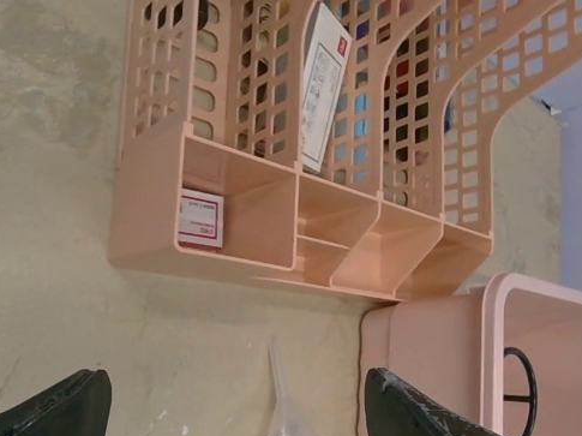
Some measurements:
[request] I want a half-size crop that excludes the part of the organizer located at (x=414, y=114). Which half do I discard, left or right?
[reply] right
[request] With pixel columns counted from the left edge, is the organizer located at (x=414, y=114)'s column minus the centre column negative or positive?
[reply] positive
